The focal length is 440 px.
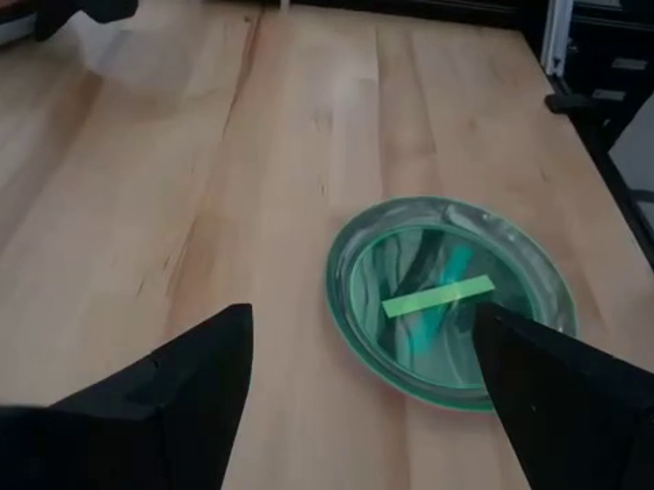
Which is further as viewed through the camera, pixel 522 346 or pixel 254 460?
pixel 254 460

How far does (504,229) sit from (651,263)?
0.13 metres

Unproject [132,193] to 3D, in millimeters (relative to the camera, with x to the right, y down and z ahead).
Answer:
(-145, -38, 330)

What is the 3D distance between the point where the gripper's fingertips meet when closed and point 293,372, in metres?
0.16

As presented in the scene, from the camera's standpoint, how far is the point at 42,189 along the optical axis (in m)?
0.32

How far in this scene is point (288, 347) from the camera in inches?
10.40

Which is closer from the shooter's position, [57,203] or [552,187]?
[57,203]

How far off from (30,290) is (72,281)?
2.4 centimetres

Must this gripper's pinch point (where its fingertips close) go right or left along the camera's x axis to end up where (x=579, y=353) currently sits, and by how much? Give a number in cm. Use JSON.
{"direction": "right", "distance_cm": 3.3}

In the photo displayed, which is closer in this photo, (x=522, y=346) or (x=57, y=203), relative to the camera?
(x=522, y=346)

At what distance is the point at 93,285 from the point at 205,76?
0.847 ft

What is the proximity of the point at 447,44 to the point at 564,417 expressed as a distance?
57.1cm

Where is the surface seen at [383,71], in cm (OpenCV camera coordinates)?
(6.3, -19.3, 49.1)

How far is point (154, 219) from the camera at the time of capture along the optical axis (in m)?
0.32

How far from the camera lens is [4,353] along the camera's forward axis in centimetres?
24.2

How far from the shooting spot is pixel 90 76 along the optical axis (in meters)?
0.42

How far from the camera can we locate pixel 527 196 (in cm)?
37.7

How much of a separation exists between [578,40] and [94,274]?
670mm

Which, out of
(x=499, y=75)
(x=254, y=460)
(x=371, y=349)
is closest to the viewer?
(x=254, y=460)

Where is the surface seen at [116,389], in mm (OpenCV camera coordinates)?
(-30, 21, 62)

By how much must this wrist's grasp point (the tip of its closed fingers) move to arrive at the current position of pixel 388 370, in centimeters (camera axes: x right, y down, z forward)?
(2.4, 5.2, 14.4)

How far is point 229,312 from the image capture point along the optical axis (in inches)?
3.84

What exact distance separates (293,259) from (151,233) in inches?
3.95

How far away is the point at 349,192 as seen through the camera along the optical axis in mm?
356

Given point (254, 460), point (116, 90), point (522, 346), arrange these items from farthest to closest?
1. point (116, 90)
2. point (254, 460)
3. point (522, 346)

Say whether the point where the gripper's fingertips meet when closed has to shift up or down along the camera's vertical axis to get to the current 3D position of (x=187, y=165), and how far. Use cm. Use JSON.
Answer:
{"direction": "up", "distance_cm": 8.4}

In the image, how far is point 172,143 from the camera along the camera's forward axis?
372mm
